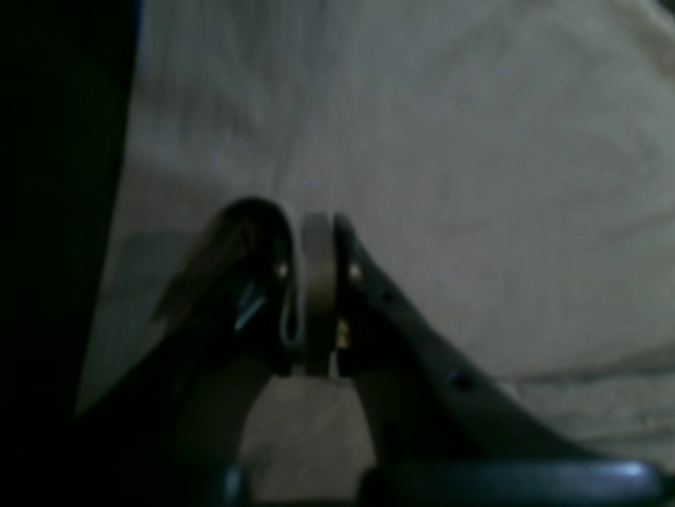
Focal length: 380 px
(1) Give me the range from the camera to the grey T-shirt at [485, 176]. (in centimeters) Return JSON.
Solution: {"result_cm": 22.1}
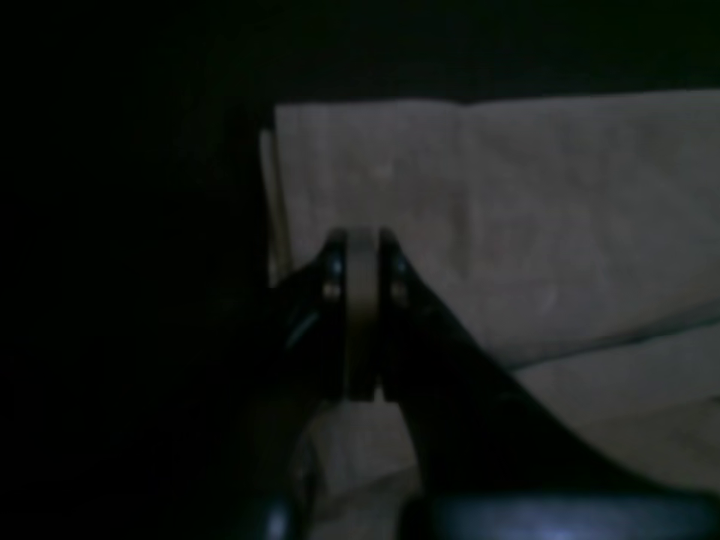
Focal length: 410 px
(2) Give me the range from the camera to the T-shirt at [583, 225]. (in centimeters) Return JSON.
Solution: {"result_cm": 17.3}
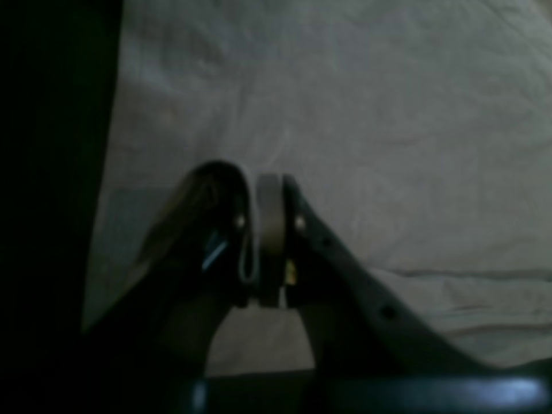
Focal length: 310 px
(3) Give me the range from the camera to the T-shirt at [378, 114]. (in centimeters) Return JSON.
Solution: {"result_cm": 19.6}
